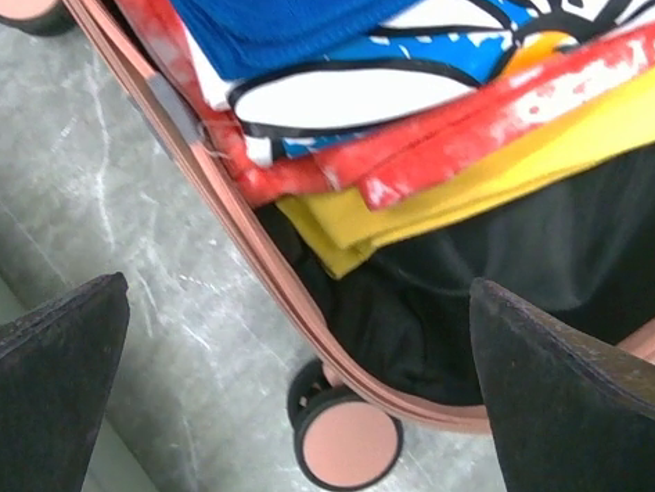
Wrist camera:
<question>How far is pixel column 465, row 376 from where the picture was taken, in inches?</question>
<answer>About 10.7 in</answer>
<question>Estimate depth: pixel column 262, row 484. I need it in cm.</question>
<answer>About 34.8 cm</answer>
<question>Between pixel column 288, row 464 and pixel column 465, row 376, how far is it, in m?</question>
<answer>About 0.132 m</answer>
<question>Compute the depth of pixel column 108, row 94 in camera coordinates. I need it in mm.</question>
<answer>About 346 mm</answer>
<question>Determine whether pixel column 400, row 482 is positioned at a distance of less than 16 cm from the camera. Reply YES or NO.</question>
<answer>NO</answer>
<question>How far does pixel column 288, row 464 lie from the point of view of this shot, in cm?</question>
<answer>About 34.8 cm</answer>
